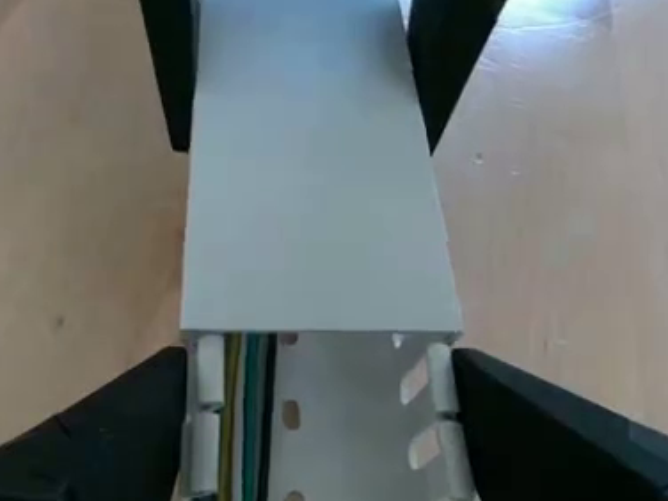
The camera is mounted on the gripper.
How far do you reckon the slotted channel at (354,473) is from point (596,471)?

roughly 7.2 cm

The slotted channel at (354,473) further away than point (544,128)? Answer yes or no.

no

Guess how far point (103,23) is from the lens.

roughly 20.1 cm

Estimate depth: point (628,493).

roughly 6.5 cm

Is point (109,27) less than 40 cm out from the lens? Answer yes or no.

yes

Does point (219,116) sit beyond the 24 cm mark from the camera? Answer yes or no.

no

